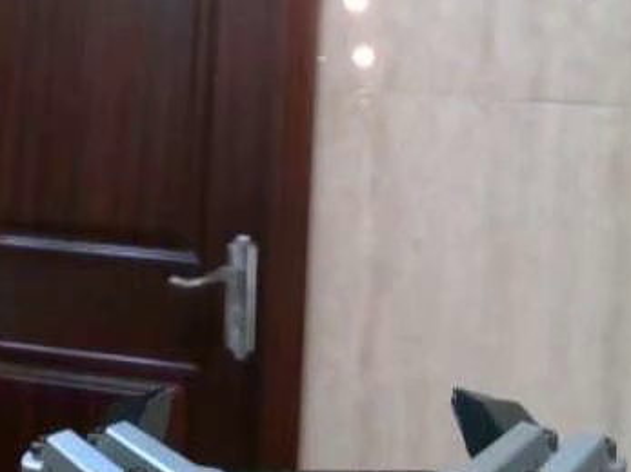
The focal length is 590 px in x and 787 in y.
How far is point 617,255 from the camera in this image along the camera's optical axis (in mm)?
828

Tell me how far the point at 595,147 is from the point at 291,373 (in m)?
0.481

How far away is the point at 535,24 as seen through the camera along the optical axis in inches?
32.86

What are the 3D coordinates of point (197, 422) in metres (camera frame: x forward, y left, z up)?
(0.966, 0.196, -0.229)

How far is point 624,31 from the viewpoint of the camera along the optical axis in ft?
2.713

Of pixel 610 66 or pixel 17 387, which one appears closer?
pixel 610 66

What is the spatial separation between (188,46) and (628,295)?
2.352 ft

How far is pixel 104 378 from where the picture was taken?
980 mm

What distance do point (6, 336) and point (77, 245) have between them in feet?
0.573

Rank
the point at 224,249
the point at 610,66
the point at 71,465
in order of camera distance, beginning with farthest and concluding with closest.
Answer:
the point at 224,249 > the point at 610,66 > the point at 71,465

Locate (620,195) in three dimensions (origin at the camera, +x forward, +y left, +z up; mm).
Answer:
(828, -416, 43)

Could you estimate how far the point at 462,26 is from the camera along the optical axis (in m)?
0.840

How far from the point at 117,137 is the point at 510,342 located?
0.663 m

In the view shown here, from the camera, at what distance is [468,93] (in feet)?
2.754

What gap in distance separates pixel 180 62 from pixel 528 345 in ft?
2.061

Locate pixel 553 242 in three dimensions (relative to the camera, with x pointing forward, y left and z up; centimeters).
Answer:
(83.3, -32.7, -0.6)

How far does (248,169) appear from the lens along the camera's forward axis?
95.5cm

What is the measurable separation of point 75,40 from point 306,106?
17.24 inches

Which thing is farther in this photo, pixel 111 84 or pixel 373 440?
pixel 111 84

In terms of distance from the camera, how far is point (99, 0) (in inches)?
38.27

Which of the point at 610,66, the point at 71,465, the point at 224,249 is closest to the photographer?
the point at 71,465

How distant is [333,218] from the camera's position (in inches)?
33.37

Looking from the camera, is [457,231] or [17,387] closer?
[457,231]
